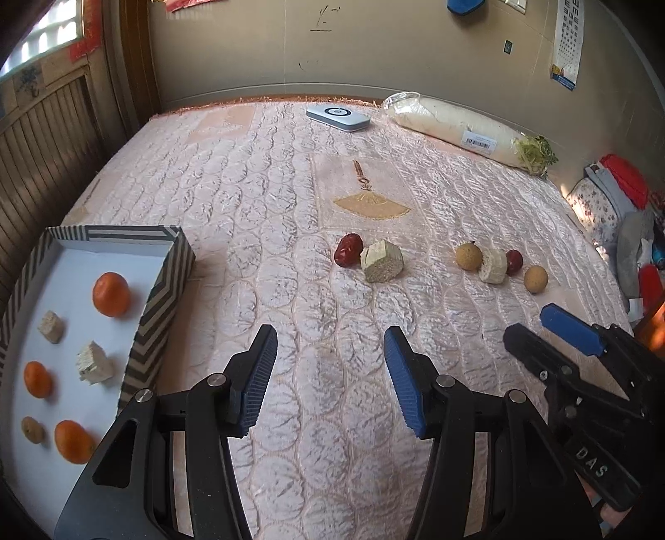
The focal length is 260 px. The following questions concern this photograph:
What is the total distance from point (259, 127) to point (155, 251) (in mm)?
260

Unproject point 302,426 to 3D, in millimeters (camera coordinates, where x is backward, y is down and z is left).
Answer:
(-127, 89, 15)

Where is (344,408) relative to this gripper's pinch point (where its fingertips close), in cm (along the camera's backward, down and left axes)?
(-0.6, 4.6, -1.0)

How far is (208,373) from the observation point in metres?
0.139

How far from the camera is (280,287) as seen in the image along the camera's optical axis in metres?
0.181

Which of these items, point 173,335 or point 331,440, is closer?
point 331,440

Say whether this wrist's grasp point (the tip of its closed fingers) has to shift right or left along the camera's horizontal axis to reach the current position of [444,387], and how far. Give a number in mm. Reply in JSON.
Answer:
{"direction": "right", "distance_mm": 38}

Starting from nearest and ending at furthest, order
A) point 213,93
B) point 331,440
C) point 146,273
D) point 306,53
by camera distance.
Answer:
point 331,440 → point 146,273 → point 306,53 → point 213,93

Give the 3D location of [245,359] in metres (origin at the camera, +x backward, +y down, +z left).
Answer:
(-0.089, 0.033, 0.031)

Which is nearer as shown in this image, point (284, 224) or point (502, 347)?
point (502, 347)

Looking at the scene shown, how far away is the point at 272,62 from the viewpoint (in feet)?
1.598

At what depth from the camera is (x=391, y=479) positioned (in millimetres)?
109

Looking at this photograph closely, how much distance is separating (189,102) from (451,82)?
0.760 meters

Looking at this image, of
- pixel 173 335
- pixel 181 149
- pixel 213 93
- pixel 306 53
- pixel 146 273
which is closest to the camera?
pixel 173 335

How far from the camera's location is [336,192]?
250mm

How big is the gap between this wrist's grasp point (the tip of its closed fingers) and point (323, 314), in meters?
0.041

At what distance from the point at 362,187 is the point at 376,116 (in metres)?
0.233

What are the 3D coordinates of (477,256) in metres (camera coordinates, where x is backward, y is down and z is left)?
(-0.188, -0.012, -0.124)

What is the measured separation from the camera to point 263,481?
0.104m

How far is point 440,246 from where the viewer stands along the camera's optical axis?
21.7cm

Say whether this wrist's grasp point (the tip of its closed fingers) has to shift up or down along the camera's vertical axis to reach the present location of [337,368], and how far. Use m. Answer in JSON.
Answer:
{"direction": "down", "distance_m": 0.025}

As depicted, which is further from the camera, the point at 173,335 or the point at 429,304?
the point at 429,304

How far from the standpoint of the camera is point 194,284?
0.174m

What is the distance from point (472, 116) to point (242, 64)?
22.26 inches

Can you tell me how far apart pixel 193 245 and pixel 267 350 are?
0.142 m

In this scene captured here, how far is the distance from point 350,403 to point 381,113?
1.528ft

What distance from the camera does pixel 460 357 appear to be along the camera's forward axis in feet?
0.517
